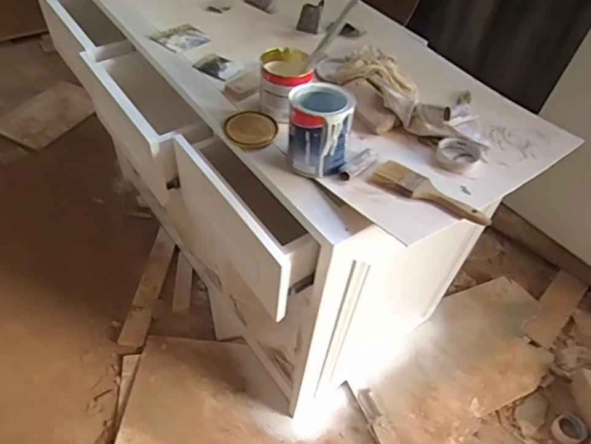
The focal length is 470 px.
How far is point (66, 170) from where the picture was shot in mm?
1971

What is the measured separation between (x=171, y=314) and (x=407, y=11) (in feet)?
6.708

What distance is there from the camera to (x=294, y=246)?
0.882 m

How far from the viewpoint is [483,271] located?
1.846 metres

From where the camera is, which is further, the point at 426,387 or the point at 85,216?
the point at 85,216

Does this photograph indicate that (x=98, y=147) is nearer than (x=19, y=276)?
No

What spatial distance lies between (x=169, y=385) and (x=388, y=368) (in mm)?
684

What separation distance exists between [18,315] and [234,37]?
1184mm

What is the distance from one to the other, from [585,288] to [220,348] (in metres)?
1.408

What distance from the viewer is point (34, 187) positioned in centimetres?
191.2

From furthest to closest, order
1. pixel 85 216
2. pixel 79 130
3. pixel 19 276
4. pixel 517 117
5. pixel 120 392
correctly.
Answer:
1. pixel 79 130
2. pixel 85 216
3. pixel 19 276
4. pixel 120 392
5. pixel 517 117

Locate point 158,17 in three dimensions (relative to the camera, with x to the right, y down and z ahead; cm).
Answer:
(-35.6, -53.2, 121.1)

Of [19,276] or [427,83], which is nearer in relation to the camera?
[427,83]

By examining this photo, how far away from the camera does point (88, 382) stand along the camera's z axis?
4.651 ft

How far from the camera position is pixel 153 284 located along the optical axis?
163.3cm

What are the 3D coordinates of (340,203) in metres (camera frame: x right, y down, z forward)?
(0.077, -0.031, 0.797)

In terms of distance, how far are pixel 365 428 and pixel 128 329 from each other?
815mm

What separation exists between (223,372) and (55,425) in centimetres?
48.9

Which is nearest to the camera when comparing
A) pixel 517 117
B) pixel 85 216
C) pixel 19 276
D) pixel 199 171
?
pixel 199 171

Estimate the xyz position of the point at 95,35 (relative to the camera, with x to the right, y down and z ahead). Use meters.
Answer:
(-0.562, -0.524, 1.307)

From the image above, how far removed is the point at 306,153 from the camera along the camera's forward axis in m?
0.799

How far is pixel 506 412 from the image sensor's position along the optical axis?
4.807 ft

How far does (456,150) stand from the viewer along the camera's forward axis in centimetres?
91.7
